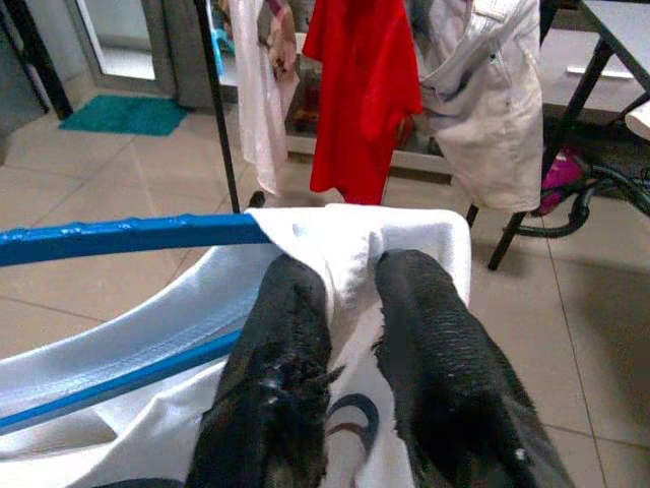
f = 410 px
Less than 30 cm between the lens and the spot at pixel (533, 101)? Nope.
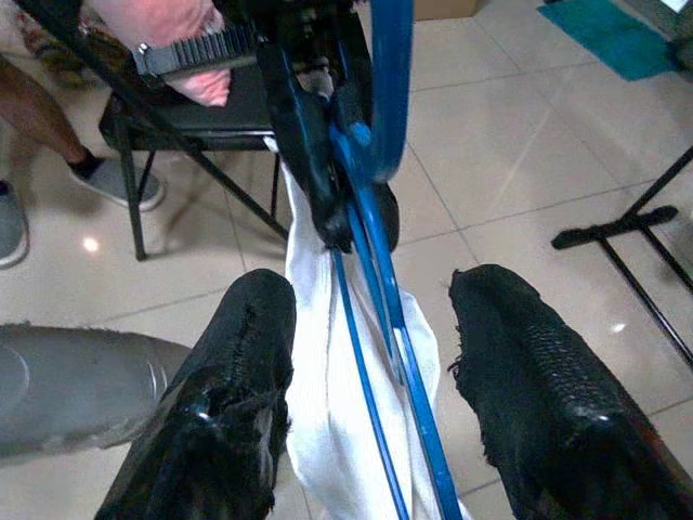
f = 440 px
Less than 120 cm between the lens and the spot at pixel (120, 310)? Yep.
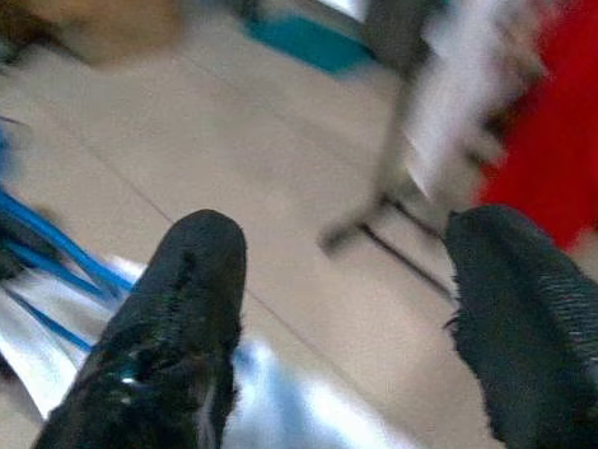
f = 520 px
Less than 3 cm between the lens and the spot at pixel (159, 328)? Nope.
